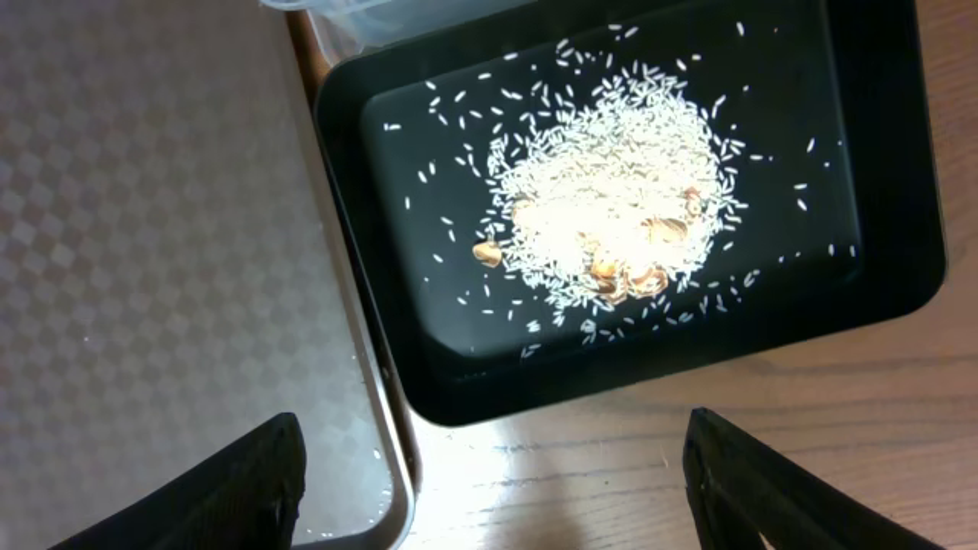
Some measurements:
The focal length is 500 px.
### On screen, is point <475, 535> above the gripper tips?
No

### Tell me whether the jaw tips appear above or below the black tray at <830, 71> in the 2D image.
Below

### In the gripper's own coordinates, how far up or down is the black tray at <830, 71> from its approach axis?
Up 6 cm

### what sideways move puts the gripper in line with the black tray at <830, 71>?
Right 18 cm

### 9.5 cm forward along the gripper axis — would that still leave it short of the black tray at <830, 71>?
Yes

